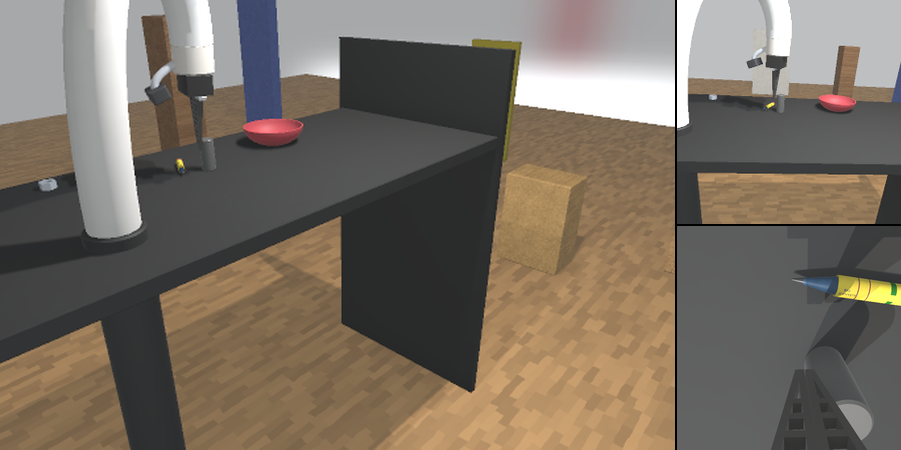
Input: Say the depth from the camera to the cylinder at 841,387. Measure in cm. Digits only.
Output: 11.6
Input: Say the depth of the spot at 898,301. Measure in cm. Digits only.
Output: 14.3
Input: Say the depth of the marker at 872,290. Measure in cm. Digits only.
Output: 13.9
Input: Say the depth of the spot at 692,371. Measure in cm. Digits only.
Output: 16.8
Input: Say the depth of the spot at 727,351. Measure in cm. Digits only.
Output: 16.3
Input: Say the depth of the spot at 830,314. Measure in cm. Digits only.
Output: 15.6
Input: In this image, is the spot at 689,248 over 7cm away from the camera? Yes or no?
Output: yes
